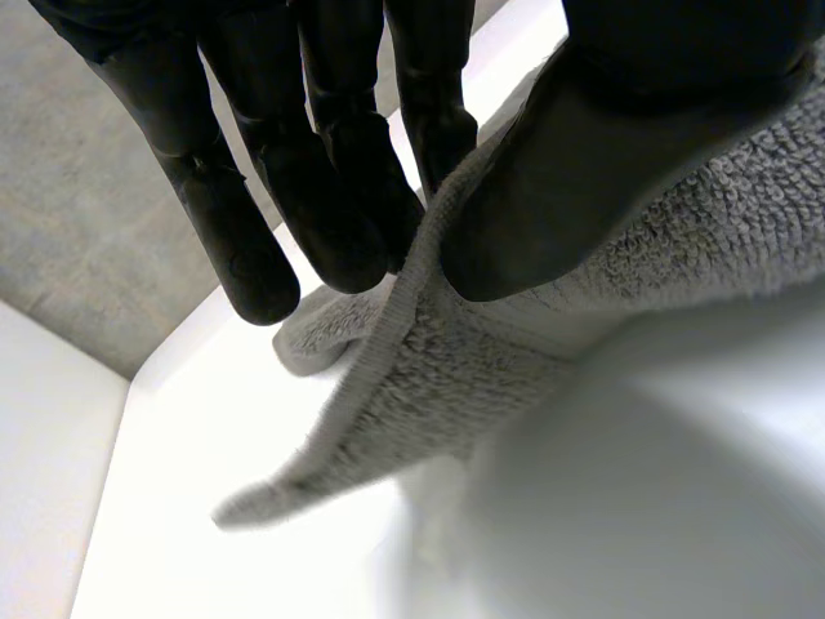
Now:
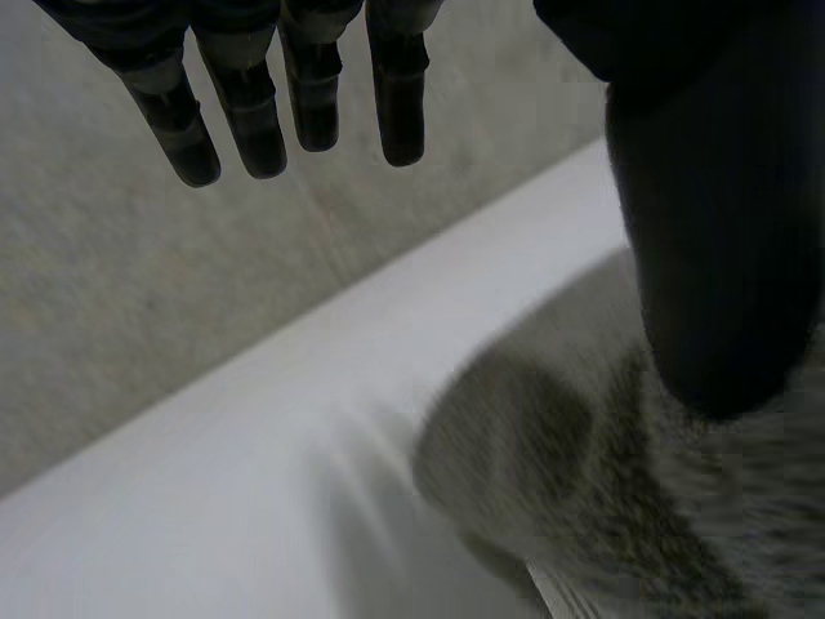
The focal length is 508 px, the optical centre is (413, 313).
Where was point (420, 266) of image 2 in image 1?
[491, 38]
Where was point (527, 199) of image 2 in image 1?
out of view
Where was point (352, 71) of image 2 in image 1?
out of view
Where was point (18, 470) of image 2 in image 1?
[199, 285]
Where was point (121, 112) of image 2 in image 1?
out of view
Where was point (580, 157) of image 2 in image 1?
out of view
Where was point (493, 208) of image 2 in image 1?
out of view
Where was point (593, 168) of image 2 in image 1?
out of view
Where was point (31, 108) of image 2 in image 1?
out of view
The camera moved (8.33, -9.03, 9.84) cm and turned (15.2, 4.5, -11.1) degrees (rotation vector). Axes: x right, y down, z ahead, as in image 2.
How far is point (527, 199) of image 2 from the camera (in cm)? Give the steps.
Same point in image 1: out of view, so can't triangulate
Estimated depth ≈ 64.4 cm
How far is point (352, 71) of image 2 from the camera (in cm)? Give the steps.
Same point in image 1: out of view, so can't triangulate
Estimated depth ≈ 59.1 cm
